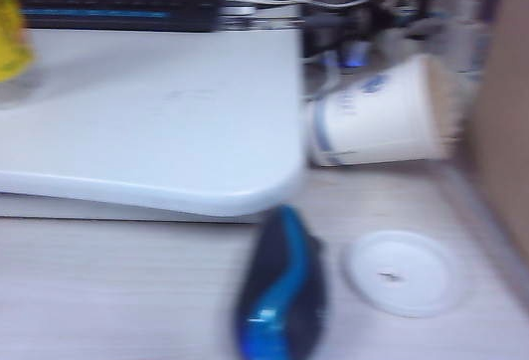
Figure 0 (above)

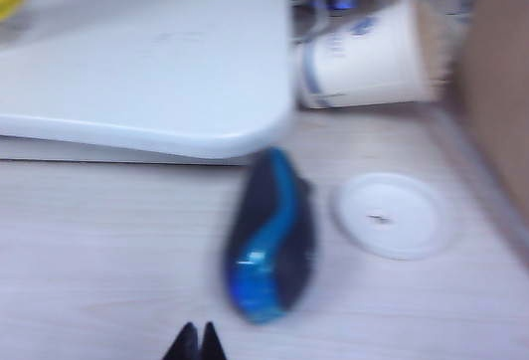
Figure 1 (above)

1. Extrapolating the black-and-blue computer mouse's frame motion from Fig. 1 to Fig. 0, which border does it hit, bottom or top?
bottom
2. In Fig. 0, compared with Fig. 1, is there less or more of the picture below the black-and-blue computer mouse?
less
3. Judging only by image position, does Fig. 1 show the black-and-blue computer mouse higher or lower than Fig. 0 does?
higher
